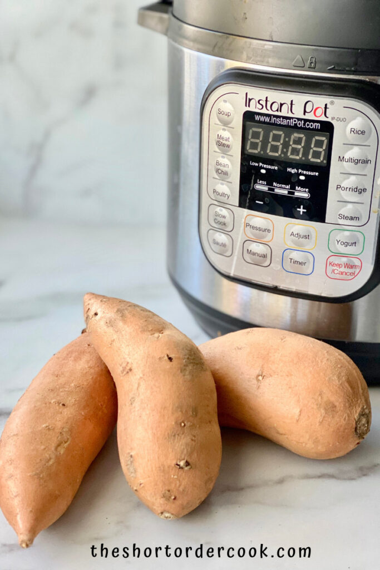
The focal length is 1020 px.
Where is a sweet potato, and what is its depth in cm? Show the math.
Location: (158, 406)
Edges: (123, 301), (192, 508)
Apparent span = √((192 − 123)² + (508 − 301)²) = 218 px
Real span ≈ 15.2 cm
Depth = focal length × real span / apparent span = 1020 × 15.2 / 218 = 71.1 cm
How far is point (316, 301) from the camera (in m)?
0.811
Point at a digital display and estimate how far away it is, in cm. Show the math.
Location: (286, 144)
Edges: (245, 137), (327, 151)
Apparent span = √((327 − 245)² + (151 − 137)²) = 83 px
Real span ≈ 6.2 cm
Depth = focal length × real span / apparent span = 1020 × 6.2 / 83 = 76.2 cm
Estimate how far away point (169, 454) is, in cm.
69.0
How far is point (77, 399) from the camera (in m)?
0.755
